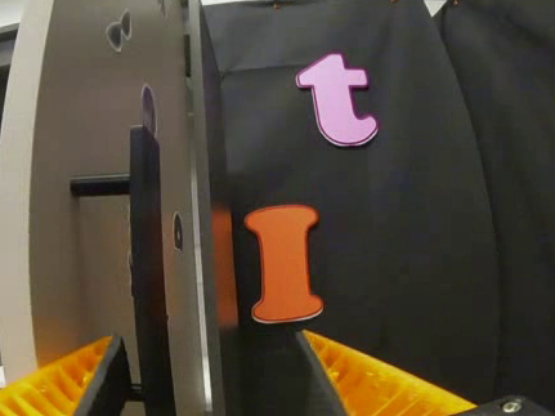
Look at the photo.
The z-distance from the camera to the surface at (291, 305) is 90.1 centimetres.
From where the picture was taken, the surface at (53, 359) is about 11.9 centimetres away.
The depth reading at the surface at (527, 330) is 83.5 centimetres.
